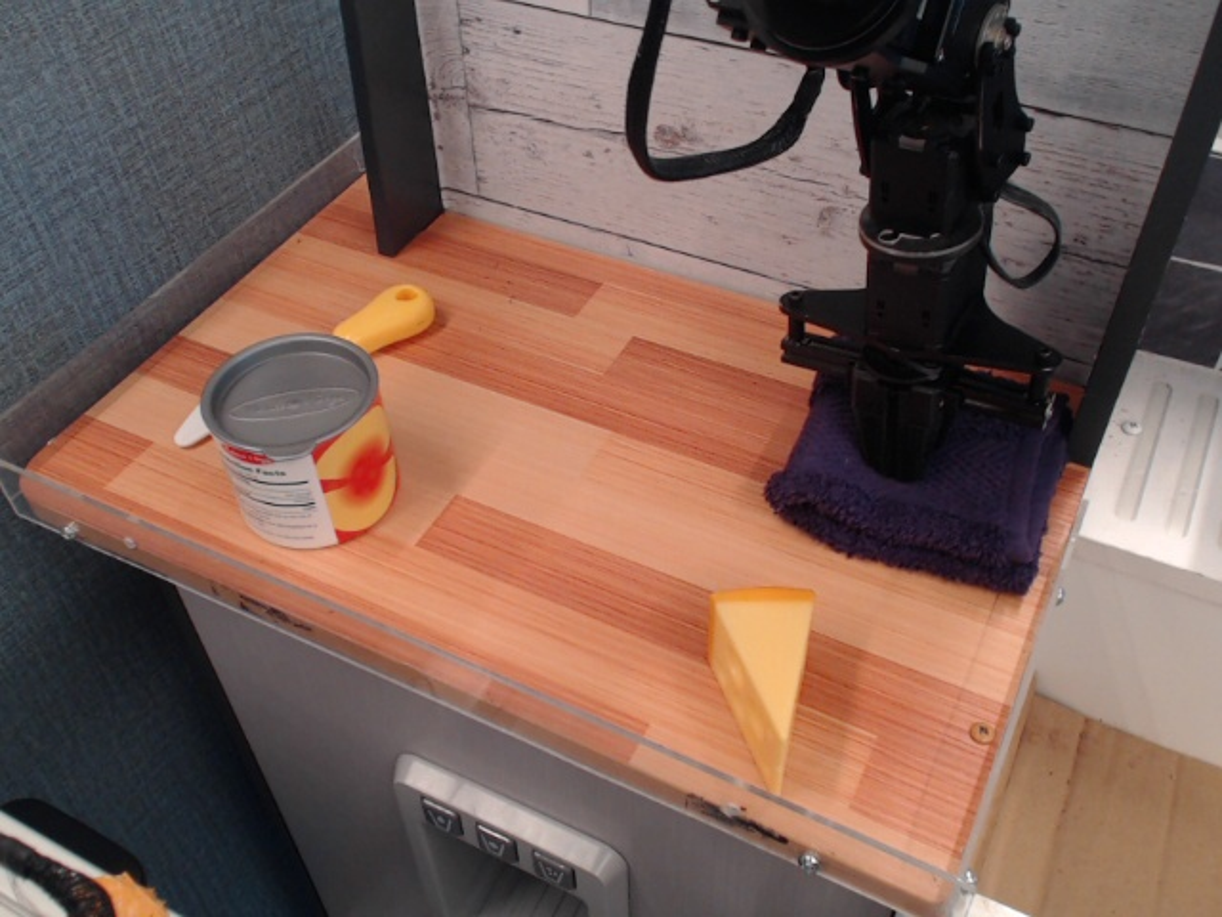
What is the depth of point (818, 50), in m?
0.284
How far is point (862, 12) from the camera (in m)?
0.271
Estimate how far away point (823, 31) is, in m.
0.277
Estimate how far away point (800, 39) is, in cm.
28.0
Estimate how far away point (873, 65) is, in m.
0.302
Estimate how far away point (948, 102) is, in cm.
32.3
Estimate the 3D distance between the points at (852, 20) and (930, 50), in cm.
5.4
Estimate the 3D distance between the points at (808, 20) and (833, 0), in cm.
2.0
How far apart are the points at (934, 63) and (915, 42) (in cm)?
1.1
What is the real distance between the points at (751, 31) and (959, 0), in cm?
5.6
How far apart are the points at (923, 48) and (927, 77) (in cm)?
0.8
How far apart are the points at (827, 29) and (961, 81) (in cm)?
6.5
